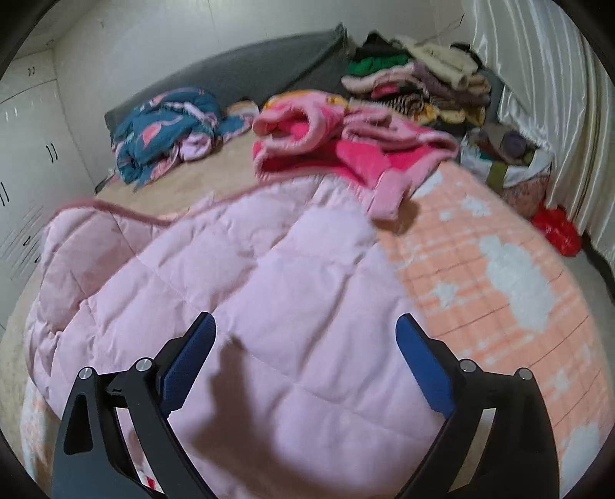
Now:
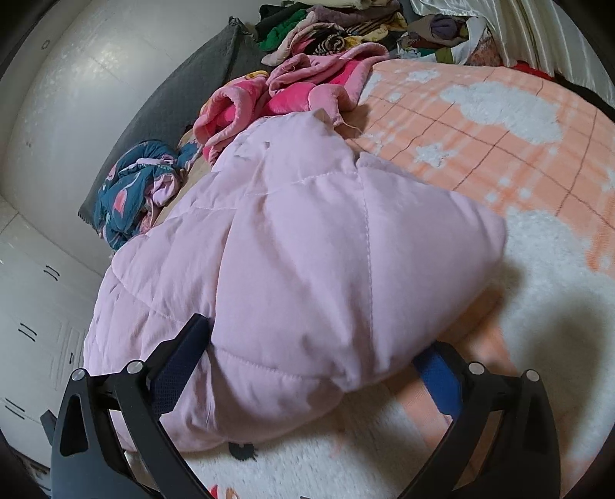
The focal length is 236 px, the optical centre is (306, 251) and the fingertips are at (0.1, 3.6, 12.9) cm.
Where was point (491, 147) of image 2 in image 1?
[489, 311]
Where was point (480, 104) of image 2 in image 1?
[503, 268]
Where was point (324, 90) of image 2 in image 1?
[397, 181]
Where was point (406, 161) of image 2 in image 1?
[425, 288]
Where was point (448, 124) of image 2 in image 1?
[472, 272]
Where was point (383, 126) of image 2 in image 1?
[423, 240]
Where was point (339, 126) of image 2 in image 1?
[393, 220]
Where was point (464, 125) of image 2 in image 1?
[482, 281]
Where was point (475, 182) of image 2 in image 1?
[462, 335]
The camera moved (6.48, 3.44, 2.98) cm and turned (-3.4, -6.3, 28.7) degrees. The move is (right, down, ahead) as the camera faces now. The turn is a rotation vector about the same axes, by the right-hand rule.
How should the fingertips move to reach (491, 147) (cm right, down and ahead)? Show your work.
Same point in image 1: (489, 311)
Lens distortion: too large to triangulate
Depth ≈ 13.5 cm
Right of the camera ≈ 15.2 cm
Down from the camera ≈ -8.6 cm
From the fingertips = (right, down, depth) − fingertips = (15.2, -8.6, 13.5) − (0.1, 3.6, 12.9) = (15.1, -12.2, 0.6) cm
Between the fingers? no
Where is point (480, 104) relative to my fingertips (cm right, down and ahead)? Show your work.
Same point in image 1: (503, 268)
Lens distortion: too large to triangulate
Depth ≈ 15.6 cm
Right of the camera ≈ 17.9 cm
Down from the camera ≈ -15.1 cm
From the fingertips = (right, down, depth) − fingertips = (17.9, -15.1, 15.6) − (0.1, 3.6, 12.9) = (17.8, -18.7, 2.7) cm
Between the fingers? no
